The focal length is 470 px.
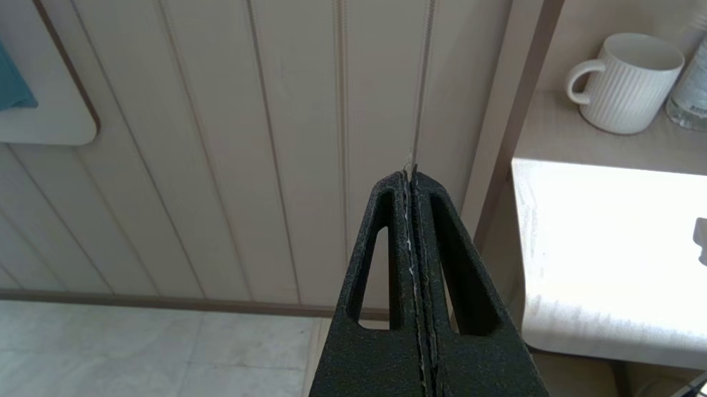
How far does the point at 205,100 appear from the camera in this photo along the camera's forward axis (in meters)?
0.684

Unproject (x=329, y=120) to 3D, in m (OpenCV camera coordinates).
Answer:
(-0.035, -0.118, 0.696)

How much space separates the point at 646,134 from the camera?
20.92 inches

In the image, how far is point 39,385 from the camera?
100.7 cm

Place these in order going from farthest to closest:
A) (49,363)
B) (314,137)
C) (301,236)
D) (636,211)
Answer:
(49,363) > (301,236) > (314,137) > (636,211)

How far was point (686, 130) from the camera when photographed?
0.535m

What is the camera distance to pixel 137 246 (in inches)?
37.64

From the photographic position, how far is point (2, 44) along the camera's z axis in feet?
2.062

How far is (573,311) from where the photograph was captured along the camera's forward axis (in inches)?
15.41

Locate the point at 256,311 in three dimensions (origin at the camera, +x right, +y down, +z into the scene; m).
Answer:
(-0.231, 0.270, 1.101)

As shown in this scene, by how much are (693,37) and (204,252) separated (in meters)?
0.880

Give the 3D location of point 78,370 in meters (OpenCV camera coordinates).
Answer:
(-0.607, 0.382, 1.020)

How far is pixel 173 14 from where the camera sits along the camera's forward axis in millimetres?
593

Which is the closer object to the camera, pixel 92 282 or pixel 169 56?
pixel 169 56

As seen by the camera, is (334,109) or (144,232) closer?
(334,109)

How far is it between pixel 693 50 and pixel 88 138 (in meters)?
0.853

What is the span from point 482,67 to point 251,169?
1.327 ft

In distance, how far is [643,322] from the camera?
1.261ft

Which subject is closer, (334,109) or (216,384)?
(334,109)

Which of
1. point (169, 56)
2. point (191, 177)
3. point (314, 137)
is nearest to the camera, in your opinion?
point (169, 56)

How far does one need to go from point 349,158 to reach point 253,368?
0.557 meters

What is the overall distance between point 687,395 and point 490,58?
0.758 meters

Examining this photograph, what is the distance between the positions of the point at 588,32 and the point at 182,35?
50.9 centimetres
